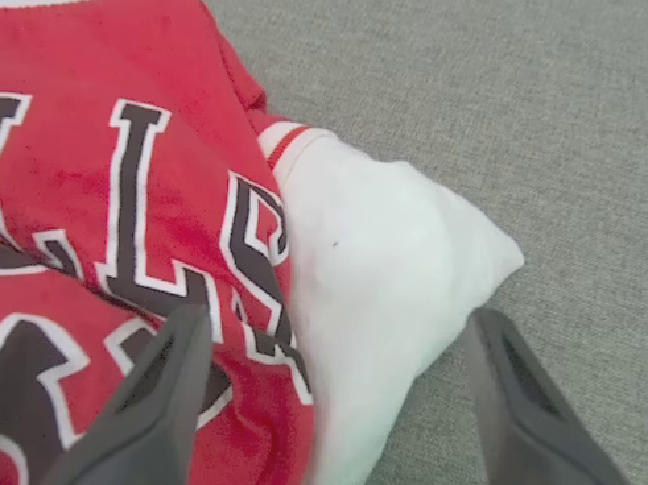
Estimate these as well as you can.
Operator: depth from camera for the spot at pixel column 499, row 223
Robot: 209 millimetres.
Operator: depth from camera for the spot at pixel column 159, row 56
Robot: 190 millimetres.
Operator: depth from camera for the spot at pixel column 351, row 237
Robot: 166 millimetres.
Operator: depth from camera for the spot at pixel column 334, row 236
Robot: 166 millimetres.
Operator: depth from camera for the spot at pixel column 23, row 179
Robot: 150 millimetres.
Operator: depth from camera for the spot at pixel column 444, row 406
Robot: 180 millimetres.
